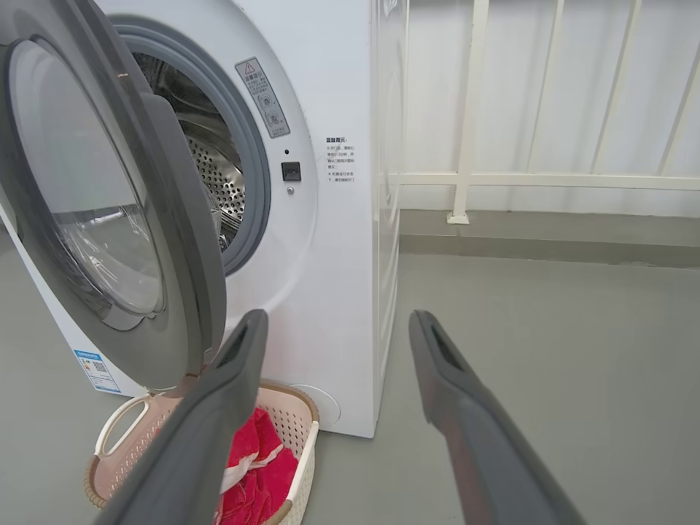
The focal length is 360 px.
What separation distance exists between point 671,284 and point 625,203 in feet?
1.26

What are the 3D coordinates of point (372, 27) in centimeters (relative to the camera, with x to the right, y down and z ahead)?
(1.9, -21.6, 34.7)

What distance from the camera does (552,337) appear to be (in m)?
0.86

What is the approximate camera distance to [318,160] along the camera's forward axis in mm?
401

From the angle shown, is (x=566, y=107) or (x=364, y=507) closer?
(x=364, y=507)

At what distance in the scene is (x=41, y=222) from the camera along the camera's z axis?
19.10 inches

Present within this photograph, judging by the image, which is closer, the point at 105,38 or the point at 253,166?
the point at 105,38

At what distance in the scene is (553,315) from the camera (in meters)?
0.94

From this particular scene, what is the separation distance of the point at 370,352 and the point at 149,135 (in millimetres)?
388

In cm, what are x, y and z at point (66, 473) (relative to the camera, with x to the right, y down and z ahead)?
(-50.9, 37.8, 57.0)

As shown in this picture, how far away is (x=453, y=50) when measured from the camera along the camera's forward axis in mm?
1175

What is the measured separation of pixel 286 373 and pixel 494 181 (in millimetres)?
1040

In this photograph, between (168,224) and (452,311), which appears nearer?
(168,224)

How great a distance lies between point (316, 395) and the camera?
0.57 metres

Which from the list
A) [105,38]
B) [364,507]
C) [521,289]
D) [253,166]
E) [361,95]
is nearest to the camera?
[105,38]

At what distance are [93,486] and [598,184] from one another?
1488mm

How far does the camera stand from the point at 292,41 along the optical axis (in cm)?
35.8

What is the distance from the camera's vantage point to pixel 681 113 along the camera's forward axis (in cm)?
106.2

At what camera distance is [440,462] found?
0.59 metres

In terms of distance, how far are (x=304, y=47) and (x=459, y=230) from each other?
39.10 inches

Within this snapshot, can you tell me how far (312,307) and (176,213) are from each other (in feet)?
0.92

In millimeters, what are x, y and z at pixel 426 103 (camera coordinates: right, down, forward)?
(250, -527, 1253)

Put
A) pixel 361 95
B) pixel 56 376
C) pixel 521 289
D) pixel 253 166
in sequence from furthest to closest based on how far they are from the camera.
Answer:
pixel 521 289 → pixel 56 376 → pixel 253 166 → pixel 361 95
